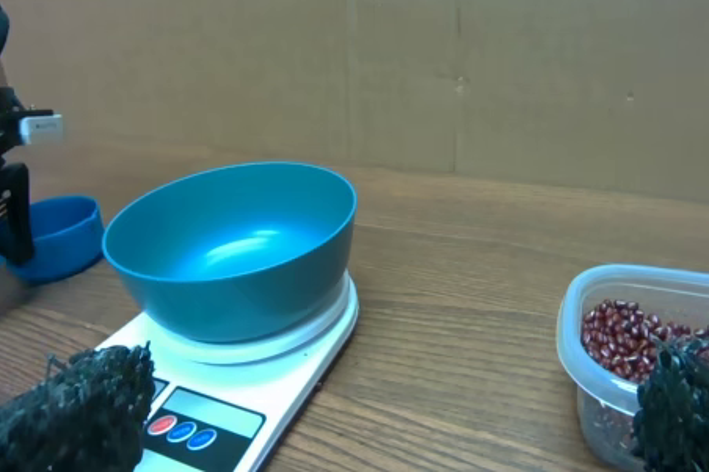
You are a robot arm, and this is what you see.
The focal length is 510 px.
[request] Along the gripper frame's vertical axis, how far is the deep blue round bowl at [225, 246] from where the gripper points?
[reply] Down: 147 mm
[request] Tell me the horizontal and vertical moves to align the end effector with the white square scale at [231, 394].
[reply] Left: 105 mm, down: 170 mm
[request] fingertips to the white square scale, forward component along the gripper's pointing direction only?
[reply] Roughly 155 mm
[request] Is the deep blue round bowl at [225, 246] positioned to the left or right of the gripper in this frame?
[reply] Left
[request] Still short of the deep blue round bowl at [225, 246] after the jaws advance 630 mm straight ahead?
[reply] No
